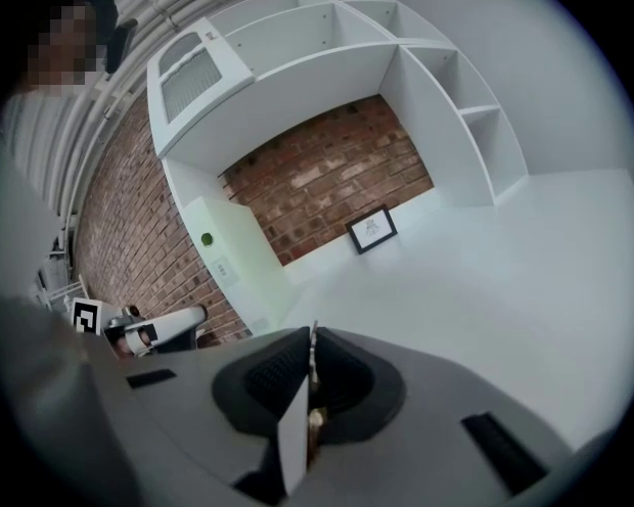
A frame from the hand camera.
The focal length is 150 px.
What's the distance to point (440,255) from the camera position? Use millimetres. The depth is 255 mm.
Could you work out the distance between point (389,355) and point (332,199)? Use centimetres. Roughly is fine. About 56 cm.
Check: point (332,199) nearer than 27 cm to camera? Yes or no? No
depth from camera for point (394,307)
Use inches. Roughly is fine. Roughly 8 in.
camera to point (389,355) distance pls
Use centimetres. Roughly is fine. Roughly 7 cm.
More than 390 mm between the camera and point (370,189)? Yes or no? Yes
